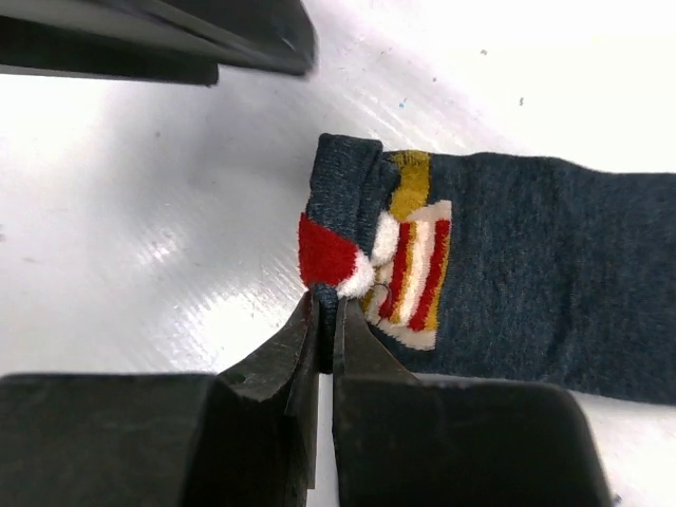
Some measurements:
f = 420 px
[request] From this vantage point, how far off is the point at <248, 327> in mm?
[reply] 162 mm.
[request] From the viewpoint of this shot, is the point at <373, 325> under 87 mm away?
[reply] Nope.
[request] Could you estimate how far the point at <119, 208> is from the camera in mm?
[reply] 178 mm.
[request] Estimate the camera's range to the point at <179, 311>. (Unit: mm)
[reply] 167 mm.
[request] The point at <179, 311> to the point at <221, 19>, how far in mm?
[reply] 113 mm.
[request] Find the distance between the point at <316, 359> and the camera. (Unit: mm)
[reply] 95 mm.
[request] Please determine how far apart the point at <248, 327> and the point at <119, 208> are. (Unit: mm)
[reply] 79 mm.
